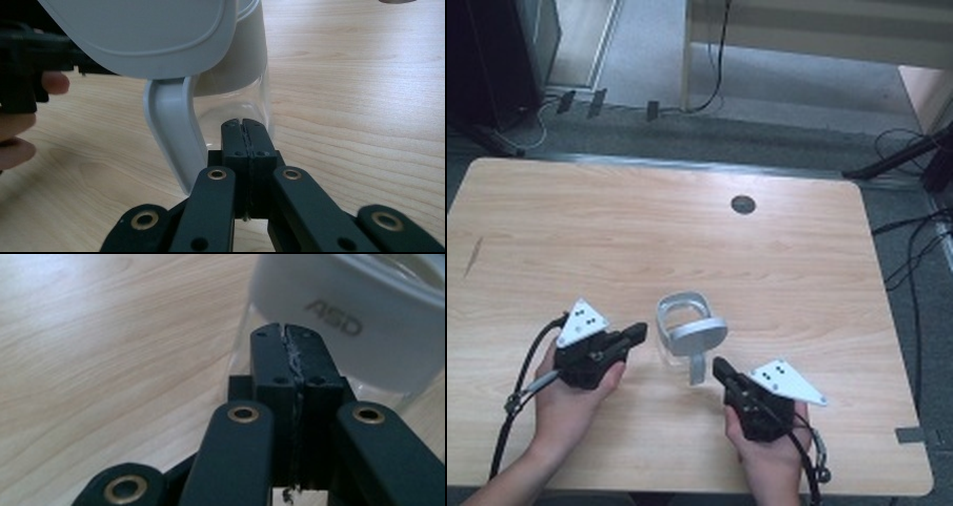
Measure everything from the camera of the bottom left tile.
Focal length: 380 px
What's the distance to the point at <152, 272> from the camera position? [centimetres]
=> approx. 24.2 centimetres
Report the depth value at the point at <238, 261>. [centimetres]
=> approx. 26.8 centimetres
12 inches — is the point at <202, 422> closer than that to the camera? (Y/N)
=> Y
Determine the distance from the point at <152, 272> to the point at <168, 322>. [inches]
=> approx. 1.9 inches
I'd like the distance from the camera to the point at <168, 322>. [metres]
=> approx. 0.216 metres
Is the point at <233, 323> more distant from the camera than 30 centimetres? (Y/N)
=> N
